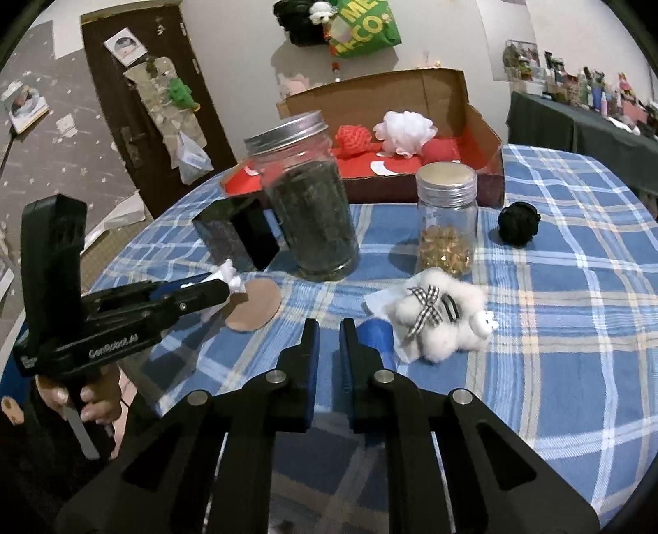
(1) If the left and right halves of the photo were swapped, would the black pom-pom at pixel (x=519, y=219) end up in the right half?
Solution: no
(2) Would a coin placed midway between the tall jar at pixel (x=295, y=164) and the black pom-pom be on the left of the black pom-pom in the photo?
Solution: yes
